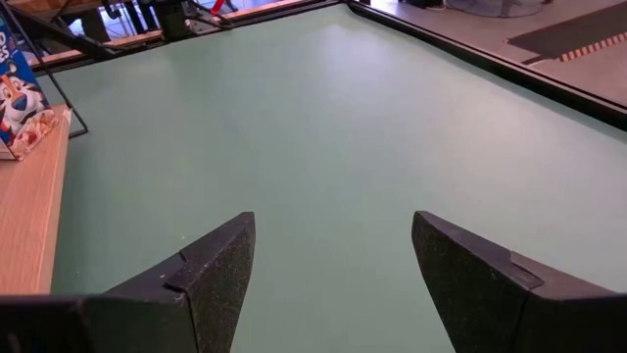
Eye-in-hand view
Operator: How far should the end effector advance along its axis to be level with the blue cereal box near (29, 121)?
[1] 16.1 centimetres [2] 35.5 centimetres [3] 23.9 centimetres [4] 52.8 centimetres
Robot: [3] 23.9 centimetres
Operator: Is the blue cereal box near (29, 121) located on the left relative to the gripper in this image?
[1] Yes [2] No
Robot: [1] Yes
